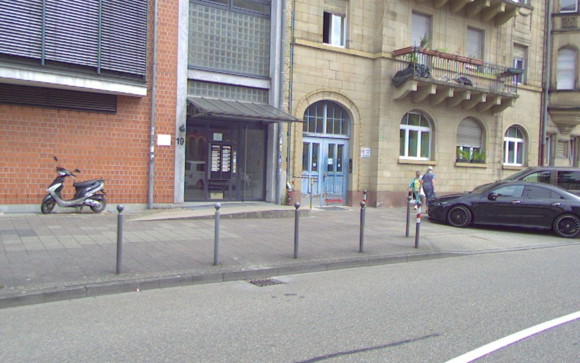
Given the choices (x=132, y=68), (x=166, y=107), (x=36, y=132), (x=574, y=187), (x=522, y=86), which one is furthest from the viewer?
(x=522, y=86)

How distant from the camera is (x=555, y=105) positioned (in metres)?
24.8

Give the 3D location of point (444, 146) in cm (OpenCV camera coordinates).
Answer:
(625, -137, 2007)

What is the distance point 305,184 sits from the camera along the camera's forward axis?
55.8 feet

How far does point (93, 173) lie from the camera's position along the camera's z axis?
12472mm

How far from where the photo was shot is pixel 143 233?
9240 millimetres

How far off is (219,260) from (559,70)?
23.7m

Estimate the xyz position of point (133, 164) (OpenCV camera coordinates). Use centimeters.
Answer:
(-440, -47, 1311)

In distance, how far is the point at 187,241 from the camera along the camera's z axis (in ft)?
28.9

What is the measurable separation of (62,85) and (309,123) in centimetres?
1051

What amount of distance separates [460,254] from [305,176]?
25.6 feet

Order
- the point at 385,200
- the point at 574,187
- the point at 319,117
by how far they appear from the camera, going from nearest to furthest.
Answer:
1. the point at 574,187
2. the point at 385,200
3. the point at 319,117

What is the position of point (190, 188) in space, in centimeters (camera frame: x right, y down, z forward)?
(-349, 23, 1643)

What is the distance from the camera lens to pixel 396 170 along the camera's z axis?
18.6 meters

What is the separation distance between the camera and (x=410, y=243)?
1038cm

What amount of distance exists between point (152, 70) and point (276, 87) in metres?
4.29

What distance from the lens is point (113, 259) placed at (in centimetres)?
678

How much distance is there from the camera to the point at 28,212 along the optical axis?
1072cm

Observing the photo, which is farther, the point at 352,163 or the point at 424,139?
the point at 424,139

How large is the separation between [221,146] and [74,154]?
444 cm

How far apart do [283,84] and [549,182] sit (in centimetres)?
844

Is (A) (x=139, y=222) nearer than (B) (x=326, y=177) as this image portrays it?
Yes

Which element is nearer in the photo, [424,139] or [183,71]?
[183,71]
